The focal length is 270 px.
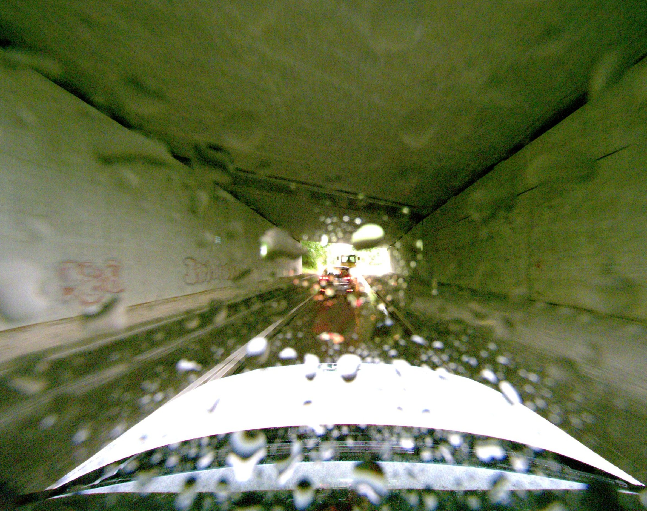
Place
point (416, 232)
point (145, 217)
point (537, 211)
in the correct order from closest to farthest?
point (537, 211)
point (145, 217)
point (416, 232)

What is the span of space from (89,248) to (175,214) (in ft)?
14.0

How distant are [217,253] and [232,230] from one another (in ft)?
8.35

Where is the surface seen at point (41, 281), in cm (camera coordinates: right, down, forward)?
(-699, 65, 693)

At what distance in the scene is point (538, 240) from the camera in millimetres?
8542

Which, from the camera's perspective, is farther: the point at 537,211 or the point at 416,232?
the point at 416,232

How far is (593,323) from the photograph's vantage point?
5409 mm

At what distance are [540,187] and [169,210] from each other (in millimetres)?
14103

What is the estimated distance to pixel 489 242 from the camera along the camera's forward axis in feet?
38.7

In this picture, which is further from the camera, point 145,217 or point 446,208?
point 446,208

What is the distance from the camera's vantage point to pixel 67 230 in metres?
7.60

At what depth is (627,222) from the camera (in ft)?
18.7

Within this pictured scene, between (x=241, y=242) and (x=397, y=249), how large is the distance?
24211 mm

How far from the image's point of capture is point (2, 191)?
6.32 meters

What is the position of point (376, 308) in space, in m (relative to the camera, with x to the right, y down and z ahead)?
(1.87, 1.83, 9.16)

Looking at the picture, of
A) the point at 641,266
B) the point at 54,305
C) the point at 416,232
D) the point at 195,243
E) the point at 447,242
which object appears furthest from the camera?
the point at 416,232

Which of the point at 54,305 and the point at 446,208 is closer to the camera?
the point at 54,305

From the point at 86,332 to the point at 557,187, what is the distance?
12939 millimetres

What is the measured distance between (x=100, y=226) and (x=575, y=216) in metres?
14.0

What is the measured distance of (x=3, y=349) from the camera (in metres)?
4.84

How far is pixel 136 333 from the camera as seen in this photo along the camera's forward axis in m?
6.34

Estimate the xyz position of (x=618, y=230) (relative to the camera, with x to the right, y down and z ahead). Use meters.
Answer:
(6.91, -0.59, 5.92)

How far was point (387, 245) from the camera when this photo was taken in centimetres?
4418
